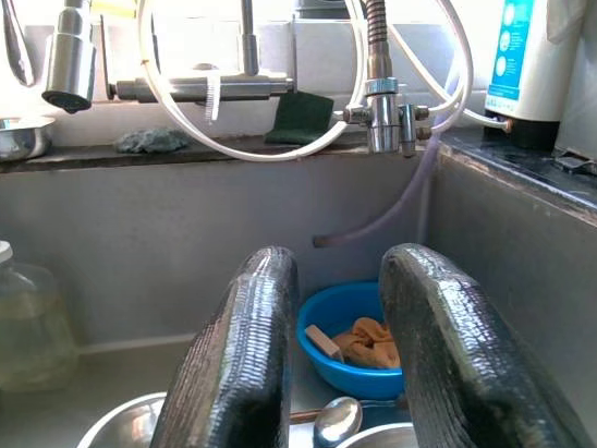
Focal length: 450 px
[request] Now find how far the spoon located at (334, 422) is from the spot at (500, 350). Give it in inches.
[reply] Looks like 14.8 inches.
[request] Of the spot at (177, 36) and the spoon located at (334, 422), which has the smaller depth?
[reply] Closer: the spoon located at (334, 422)
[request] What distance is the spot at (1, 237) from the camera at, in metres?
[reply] I'd estimate 0.453 metres.
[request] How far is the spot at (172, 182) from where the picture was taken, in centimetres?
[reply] 46.7 centimetres from the camera.
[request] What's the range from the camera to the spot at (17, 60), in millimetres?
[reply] About 462 millimetres from the camera.
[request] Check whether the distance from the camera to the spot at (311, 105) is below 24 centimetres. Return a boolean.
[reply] false
